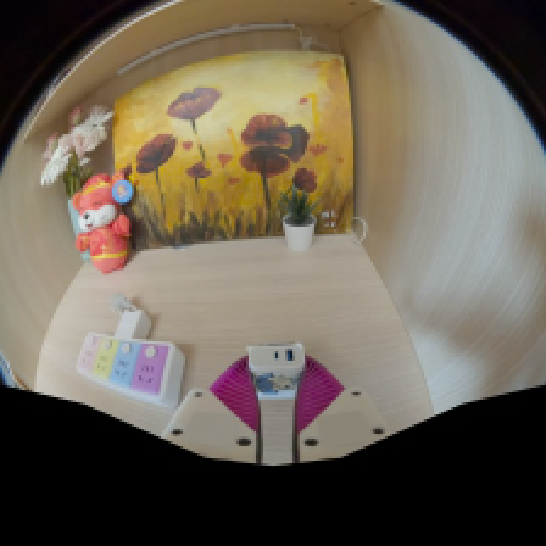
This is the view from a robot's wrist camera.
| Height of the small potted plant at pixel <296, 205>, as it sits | 4.8 in |
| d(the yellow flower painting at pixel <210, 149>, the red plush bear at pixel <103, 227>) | 11.0 in |
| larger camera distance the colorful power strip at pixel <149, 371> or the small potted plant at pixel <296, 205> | The small potted plant |
